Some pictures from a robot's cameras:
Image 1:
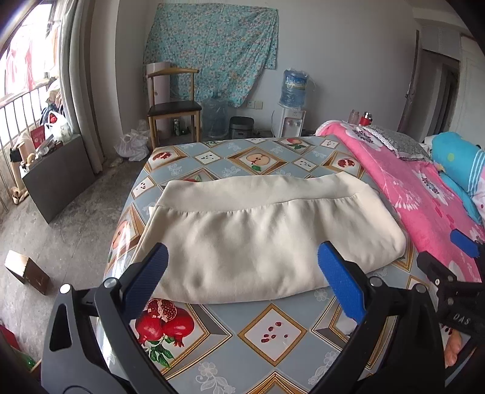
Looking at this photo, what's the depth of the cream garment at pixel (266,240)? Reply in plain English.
That's 28.8 cm.
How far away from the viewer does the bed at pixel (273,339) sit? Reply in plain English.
The depth is 18.4 cm.
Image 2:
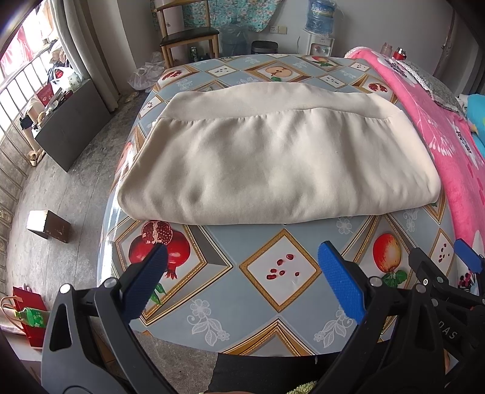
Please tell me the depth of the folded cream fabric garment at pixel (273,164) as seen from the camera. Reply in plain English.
About 22.7 cm.
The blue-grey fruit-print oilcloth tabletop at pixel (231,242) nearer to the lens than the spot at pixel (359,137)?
Yes.
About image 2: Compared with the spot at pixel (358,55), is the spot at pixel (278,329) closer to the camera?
Yes.
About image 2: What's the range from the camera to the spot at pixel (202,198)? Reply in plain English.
It's about 20.0 cm away.
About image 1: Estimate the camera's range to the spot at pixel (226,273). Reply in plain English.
About 23.4 cm.
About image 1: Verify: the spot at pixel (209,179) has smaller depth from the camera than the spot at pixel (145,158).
Yes.
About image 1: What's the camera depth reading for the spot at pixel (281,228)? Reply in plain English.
I'd estimate 29.5 cm.
